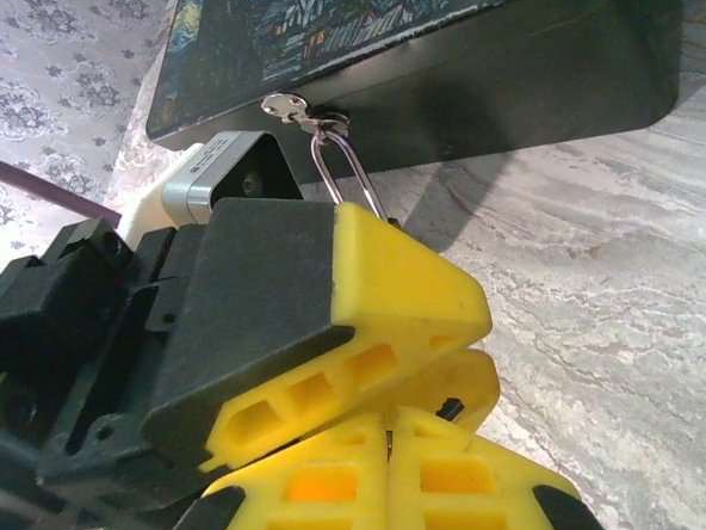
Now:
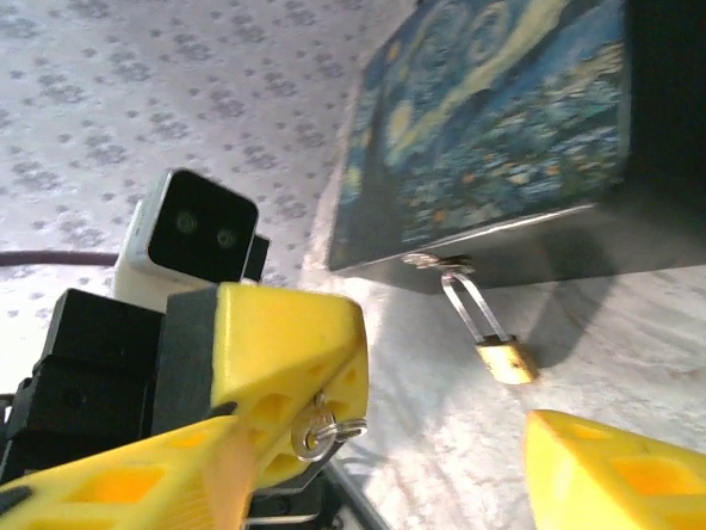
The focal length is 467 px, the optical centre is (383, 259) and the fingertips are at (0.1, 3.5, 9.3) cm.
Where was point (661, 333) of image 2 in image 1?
[560, 211]
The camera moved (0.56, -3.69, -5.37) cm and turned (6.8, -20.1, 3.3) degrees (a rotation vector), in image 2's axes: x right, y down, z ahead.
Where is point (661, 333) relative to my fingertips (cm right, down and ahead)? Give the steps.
Same point in image 1: (560, 211)
Lens distortion: small
Without the rotation = (560, 211) rotated by (-6.8, 20.1, -3.3) degrees = (782, 245)
Parallax in x = 782 − 661 = 121 px
Pixels from centre = 782 − 383 = 399 px
Depth = (focal length × move right − pixels from centre × move ahead) ÷ parallax = (467 × 0.56 − 399 × (-5.37)) ÷ 121 = (261.52 − (-2142.63)) ÷ 121 = 2404.15 ÷ 121 = 19.9 cm
Right of the camera = (x − centre x) × depth ÷ focal length = (661 − 383) × 19.9 ÷ 467 = 11.8 cm
Down from the camera = (y − centre y) × depth ÷ focal length = (333 − 259) × 19.9 ÷ 467 = 3.2 cm
Offset = (right, down, depth) − fingertips = (11.8, 3.2, 19.9) − (0.1, 3.5, 9.3) = (11.7, -0.3, 10.6) cm
Would closing now pinch that exact spot? no
